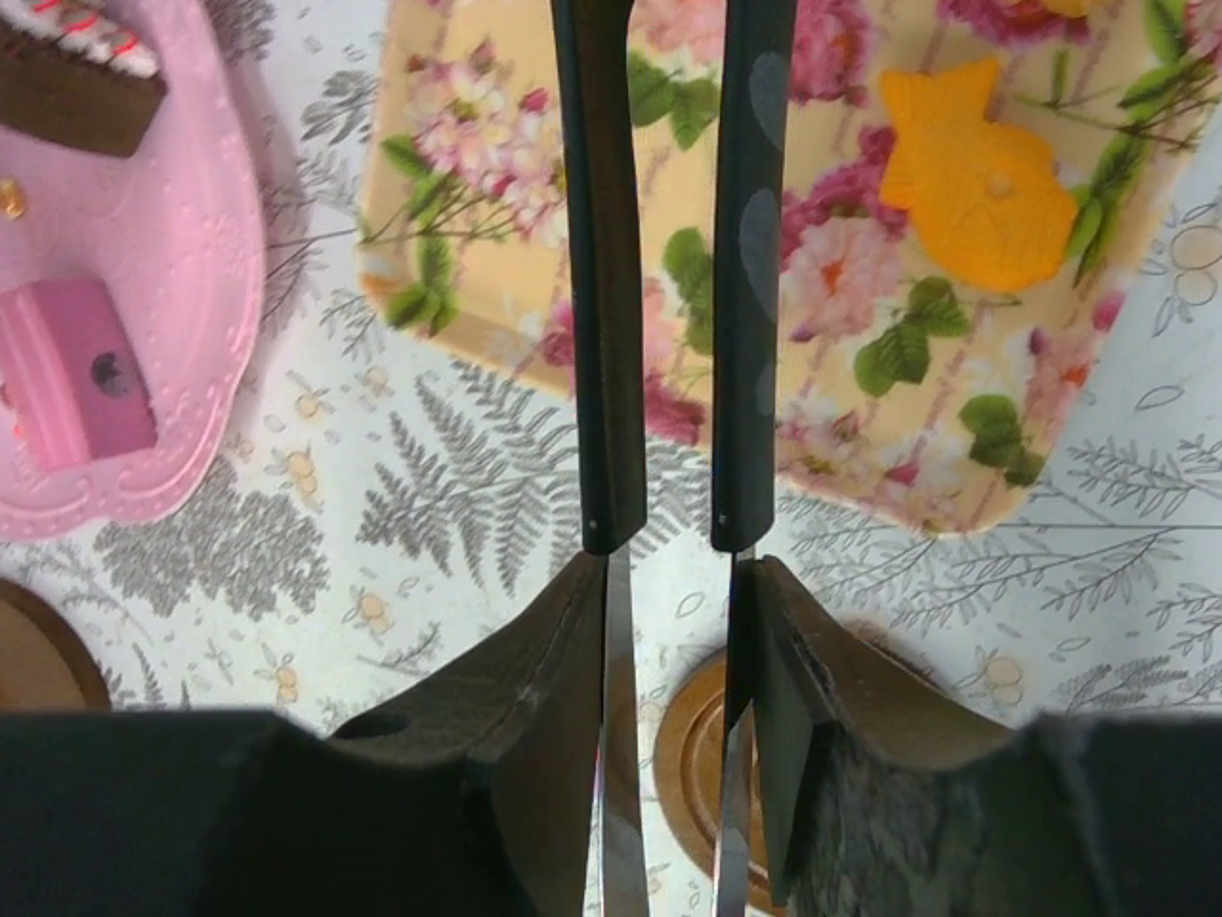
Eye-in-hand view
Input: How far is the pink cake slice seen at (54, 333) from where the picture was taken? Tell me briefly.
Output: The distance from the camera to the pink cake slice seen at (54, 333) is 28.6 centimetres.
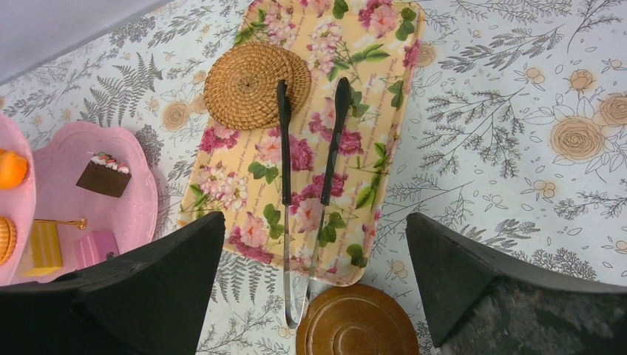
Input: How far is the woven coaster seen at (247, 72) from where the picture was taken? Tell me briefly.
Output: The distance from the camera to the woven coaster seen at (247, 72) is 36.1 centimetres.
